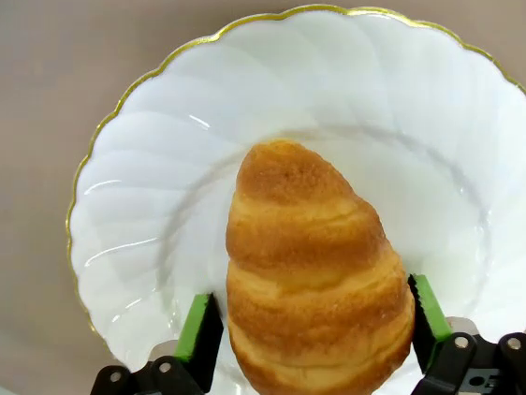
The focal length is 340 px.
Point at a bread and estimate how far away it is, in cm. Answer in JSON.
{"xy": [311, 284], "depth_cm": 9.6}
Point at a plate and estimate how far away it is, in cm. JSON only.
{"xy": [451, 138], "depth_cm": 10.5}
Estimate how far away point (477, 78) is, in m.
0.09
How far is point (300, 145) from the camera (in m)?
0.10
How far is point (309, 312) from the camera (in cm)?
9.6
